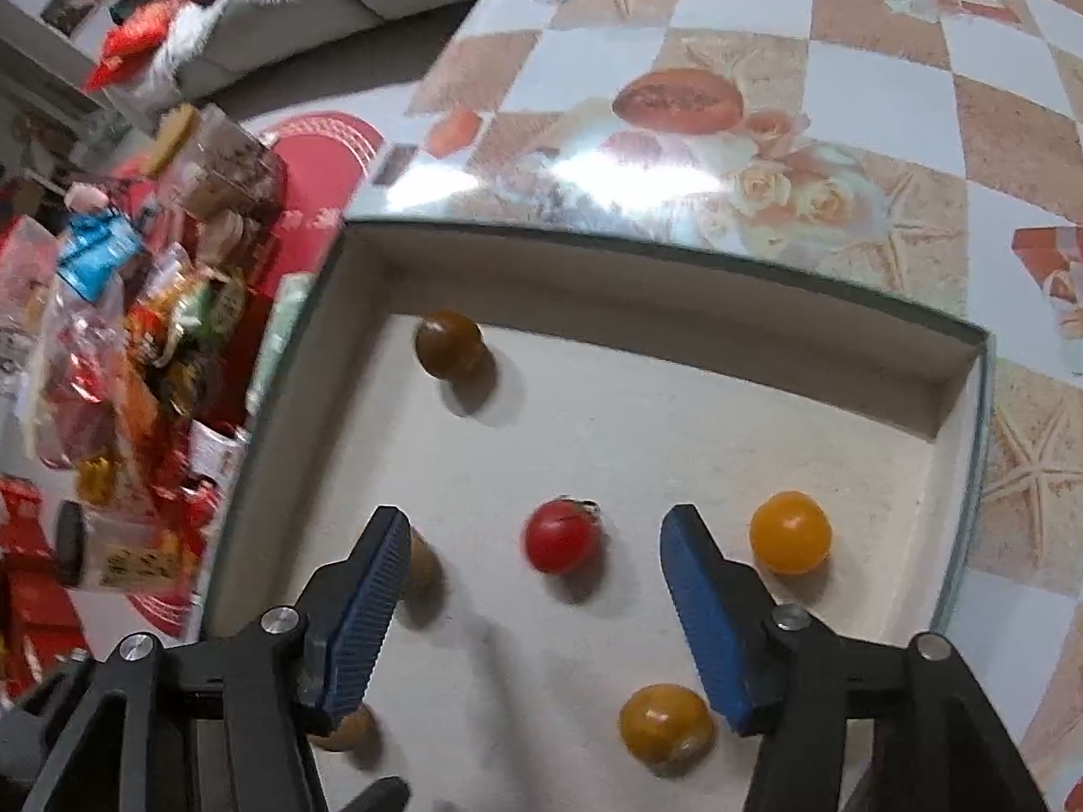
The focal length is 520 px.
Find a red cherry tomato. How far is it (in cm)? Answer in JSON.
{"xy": [562, 532], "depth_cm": 13.1}
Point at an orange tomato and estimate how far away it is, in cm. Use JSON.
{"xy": [788, 532], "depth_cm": 10.9}
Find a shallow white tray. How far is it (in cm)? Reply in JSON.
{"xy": [656, 378], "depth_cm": 15.1}
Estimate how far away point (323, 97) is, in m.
1.305
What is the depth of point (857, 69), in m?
0.151
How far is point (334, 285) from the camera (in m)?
0.182
